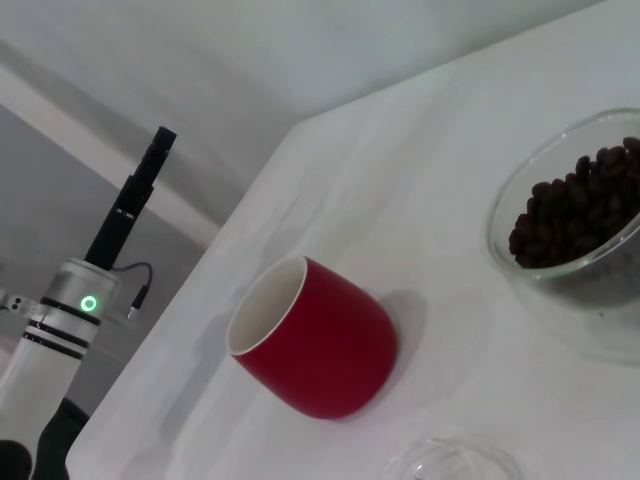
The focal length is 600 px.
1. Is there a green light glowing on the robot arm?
Yes, a green ring-shaped light is glowing on the arm.
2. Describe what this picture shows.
A red cup with a pale inside sits on a white table near a clear glass bowl of dark beans, with a white and black robot arm at the left.
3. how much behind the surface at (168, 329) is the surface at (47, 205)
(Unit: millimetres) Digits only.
780
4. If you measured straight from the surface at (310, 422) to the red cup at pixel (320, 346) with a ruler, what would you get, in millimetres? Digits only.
87
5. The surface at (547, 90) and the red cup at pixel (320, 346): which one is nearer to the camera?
red cup at pixel (320, 346)
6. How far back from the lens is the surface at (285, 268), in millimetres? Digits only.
383
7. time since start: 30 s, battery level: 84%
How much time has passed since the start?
30 seconds have passed since the start.
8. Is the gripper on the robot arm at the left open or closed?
It looks closed.
